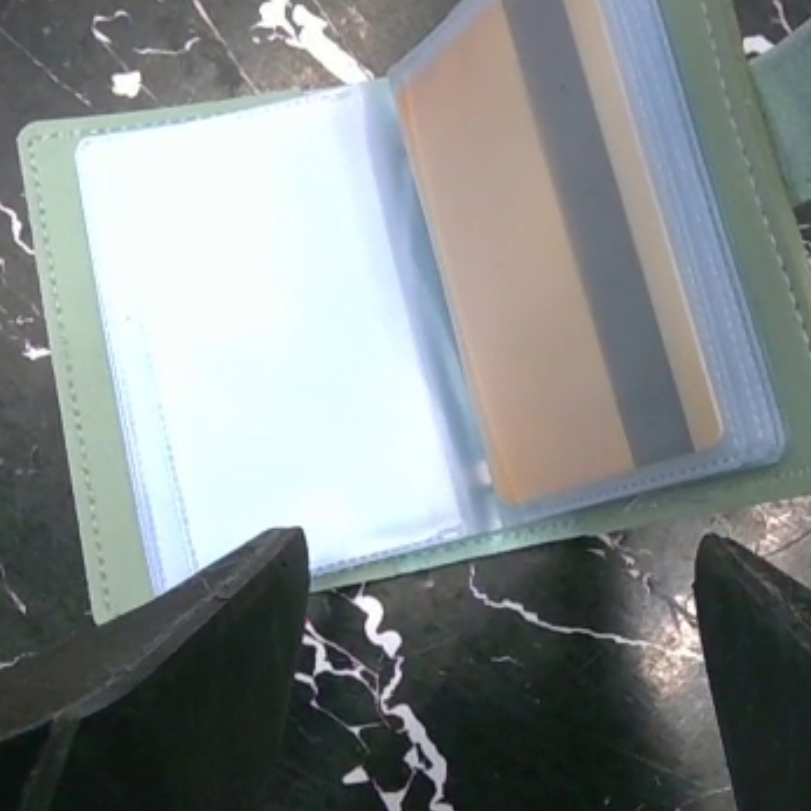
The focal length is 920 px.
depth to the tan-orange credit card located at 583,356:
16 centimeters
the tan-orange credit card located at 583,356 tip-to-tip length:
8 centimeters
